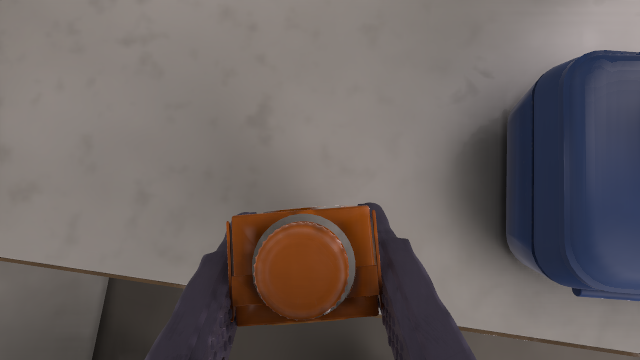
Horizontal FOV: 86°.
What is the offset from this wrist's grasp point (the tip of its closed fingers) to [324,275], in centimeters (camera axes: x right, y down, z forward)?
(0.7, 0.5, -7.4)

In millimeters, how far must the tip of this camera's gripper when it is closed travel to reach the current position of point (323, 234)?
73

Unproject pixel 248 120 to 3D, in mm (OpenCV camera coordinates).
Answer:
(-54, -45, 261)

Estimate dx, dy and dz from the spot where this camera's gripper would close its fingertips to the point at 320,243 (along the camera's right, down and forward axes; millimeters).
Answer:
(6, -4, -73)

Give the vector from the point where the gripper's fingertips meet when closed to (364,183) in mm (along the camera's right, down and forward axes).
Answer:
(39, -18, 88)

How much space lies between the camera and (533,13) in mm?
270

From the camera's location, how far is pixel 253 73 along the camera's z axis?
0.265 meters

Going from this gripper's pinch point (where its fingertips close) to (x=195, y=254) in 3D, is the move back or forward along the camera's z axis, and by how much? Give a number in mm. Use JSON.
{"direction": "forward", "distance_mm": 82}

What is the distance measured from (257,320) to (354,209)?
0.149 feet

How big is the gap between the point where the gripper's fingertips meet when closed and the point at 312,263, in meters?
0.073

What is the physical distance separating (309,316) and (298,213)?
3.1cm

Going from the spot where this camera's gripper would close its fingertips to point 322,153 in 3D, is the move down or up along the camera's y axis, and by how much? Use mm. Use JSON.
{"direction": "up", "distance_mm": 41}

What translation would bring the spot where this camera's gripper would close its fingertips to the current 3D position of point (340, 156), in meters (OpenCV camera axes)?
(0.021, -0.039, 0.090)

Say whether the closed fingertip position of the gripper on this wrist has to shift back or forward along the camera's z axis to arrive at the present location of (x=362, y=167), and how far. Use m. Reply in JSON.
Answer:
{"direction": "forward", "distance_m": 0.089}

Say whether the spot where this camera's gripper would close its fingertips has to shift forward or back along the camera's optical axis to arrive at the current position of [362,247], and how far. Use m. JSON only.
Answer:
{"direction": "back", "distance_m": 0.059}

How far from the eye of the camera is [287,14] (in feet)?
0.889

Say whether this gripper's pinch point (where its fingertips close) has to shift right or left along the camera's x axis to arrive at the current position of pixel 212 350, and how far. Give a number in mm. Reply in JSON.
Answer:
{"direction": "left", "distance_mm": 22}

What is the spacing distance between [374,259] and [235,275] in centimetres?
4.4

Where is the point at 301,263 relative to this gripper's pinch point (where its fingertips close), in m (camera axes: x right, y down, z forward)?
(0.001, 0.002, -0.073)

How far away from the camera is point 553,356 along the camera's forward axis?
1.015 meters
